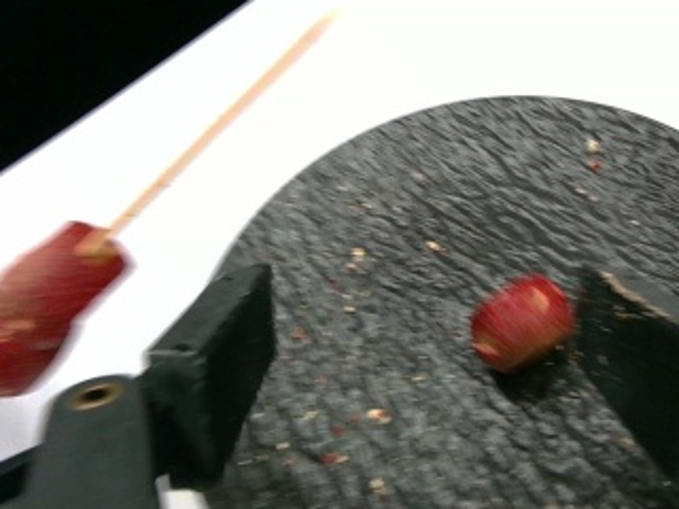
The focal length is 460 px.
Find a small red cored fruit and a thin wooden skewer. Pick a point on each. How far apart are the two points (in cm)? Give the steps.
Small red cored fruit: pixel (523, 321), depth ≈ 13.7 cm
Thin wooden skewer: pixel (94, 247), depth ≈ 11.3 cm
Gap in the image plane ≈ 11.4 cm
Depth gap = 13.7 - 11.3 = 2.4 cm
Total distance = sqrt(gap in the image plane^2 + depth gap^2) = sqrt(11.4^2 + 2.4^2) = 11.6 cm
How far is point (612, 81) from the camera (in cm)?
23.0
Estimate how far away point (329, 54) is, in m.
0.34
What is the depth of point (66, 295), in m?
0.11
